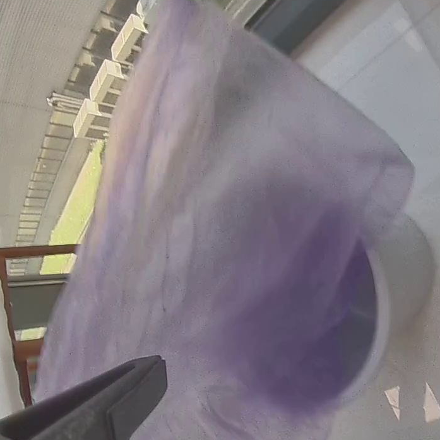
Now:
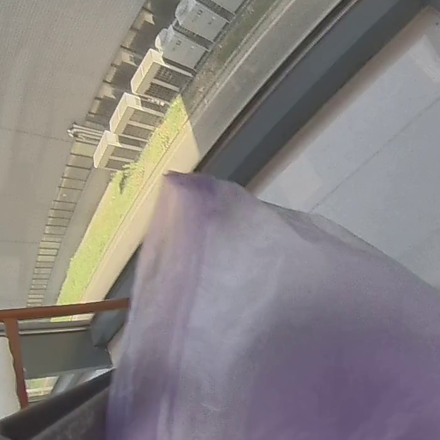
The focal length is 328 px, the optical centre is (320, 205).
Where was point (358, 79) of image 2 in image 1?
[326, 26]
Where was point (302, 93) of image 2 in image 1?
[274, 38]
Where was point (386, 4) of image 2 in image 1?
out of view
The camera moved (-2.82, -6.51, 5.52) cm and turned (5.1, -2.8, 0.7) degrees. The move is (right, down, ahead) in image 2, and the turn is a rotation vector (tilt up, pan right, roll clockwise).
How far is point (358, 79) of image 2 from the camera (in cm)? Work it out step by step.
Same point in image 1: (326, 26)
Lens distortion: too large to triangulate
Depth: about 51.3 cm
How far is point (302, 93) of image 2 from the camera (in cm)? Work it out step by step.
Same point in image 1: (274, 38)
Lens distortion: too large to triangulate
Depth: about 51.5 cm
